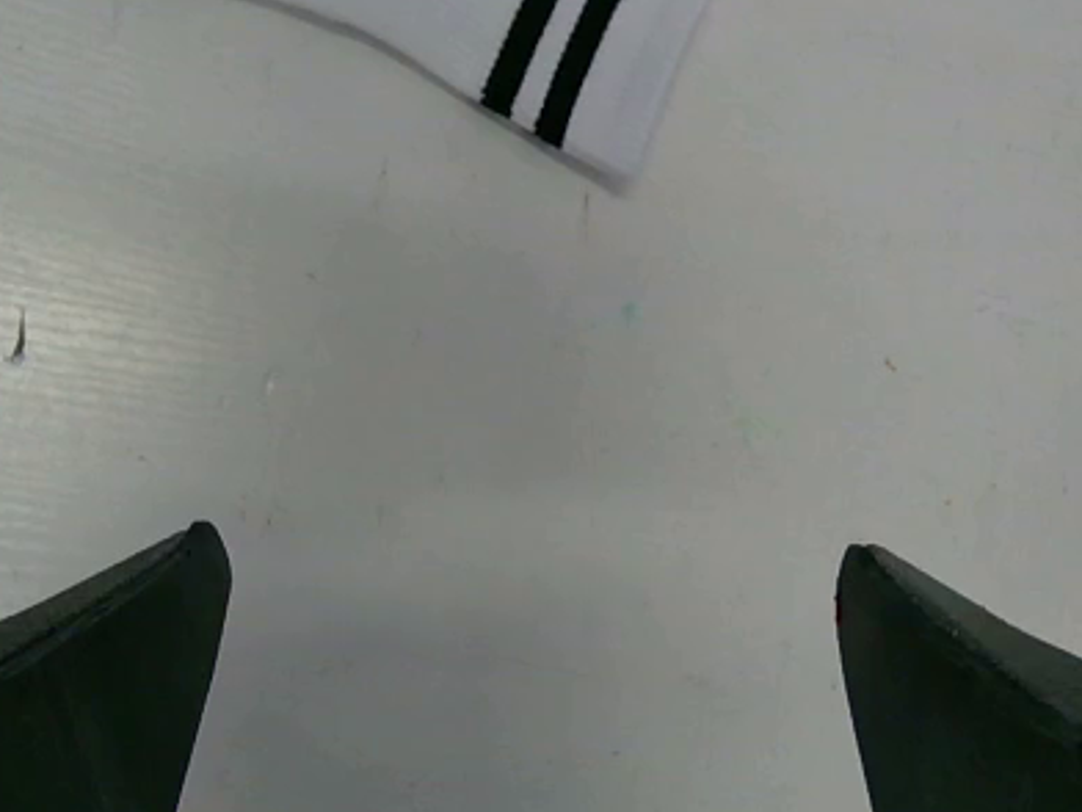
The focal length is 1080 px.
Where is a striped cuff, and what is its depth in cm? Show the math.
Location: (605, 26)
Endpoints: (520, 7), (671, 82)
Span in the image = sqrt((671 - 520)**2 + (82 - 7)**2) = 169 px
Physical span ~ 5.1 cm
Distance = focal length * physical span / span in the image = 1080 * 5.1 / 169 = 32.6 cm
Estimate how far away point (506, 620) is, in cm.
32.8
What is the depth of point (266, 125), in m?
0.302
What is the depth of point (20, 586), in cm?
27.6
